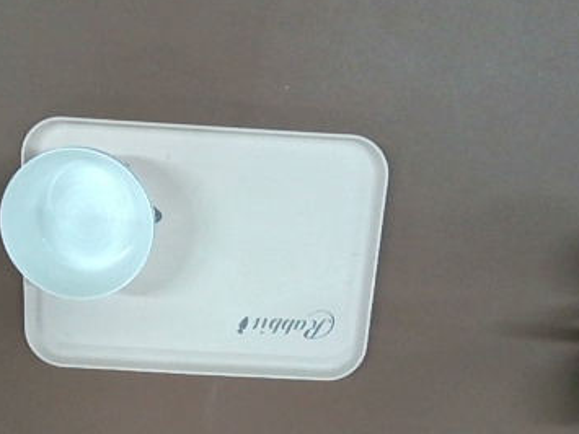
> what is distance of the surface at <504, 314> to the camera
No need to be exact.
about 59 cm
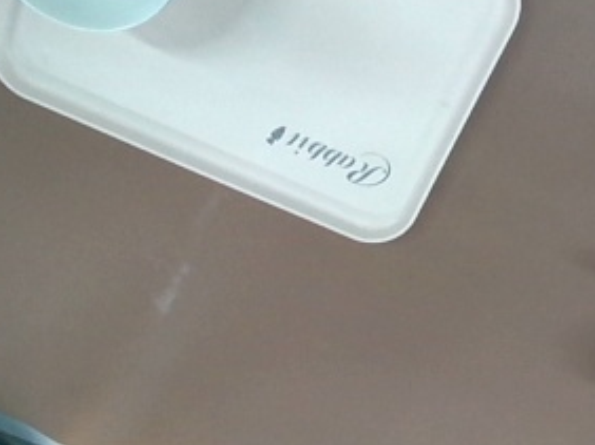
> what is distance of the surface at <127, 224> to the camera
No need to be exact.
about 63 cm
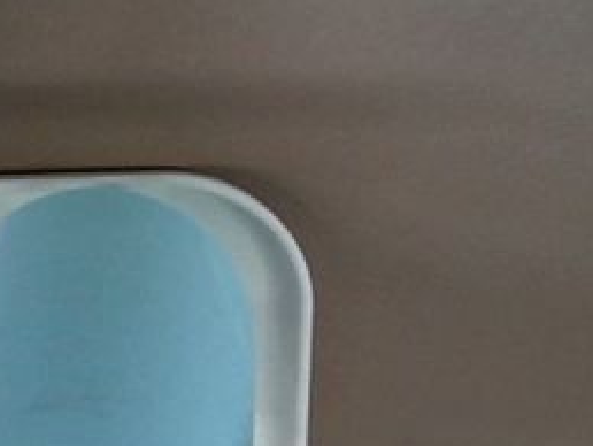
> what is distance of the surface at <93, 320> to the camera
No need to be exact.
about 15 cm
